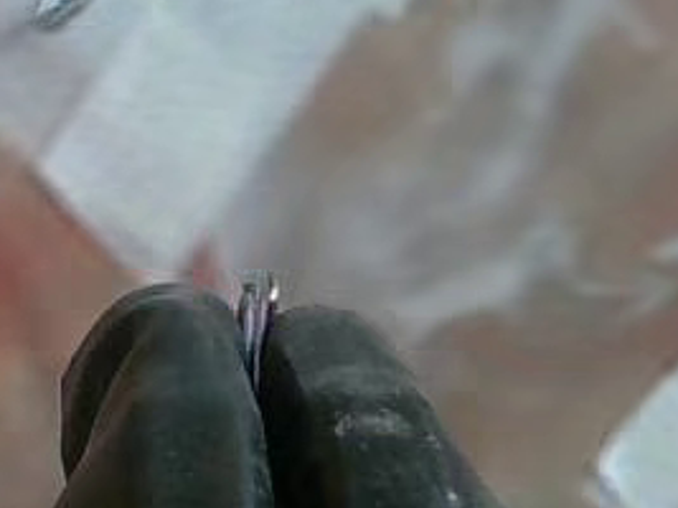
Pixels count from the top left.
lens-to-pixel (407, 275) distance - 21.1 cm
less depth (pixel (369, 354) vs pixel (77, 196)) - pixel (369, 354)
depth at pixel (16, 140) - 16.4 cm
